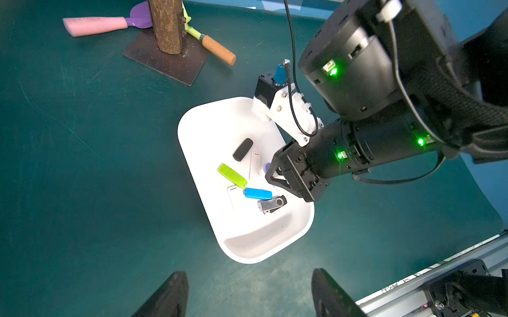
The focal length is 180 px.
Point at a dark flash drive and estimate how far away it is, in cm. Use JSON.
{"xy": [242, 150], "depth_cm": 33.5}
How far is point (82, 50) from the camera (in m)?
0.330
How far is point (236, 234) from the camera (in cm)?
29.4
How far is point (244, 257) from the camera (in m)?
0.237
